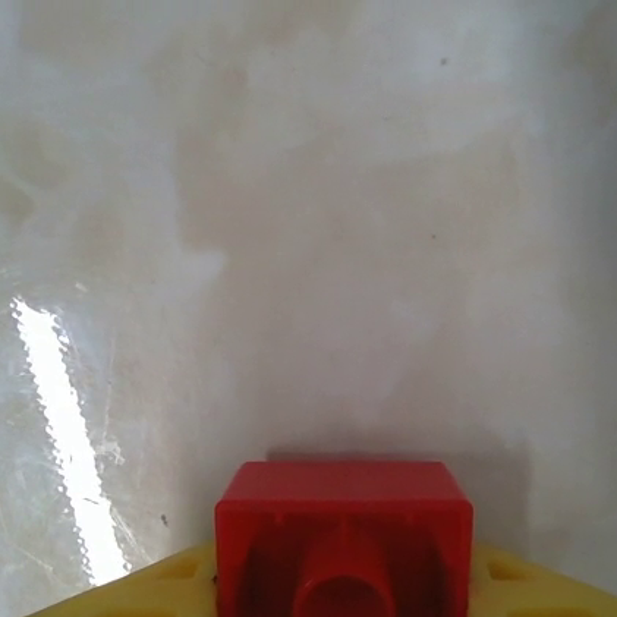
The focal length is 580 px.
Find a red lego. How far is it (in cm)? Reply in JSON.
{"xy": [345, 556], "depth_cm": 7.1}
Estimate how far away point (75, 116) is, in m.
0.089
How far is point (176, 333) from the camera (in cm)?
9.2
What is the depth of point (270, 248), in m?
0.091
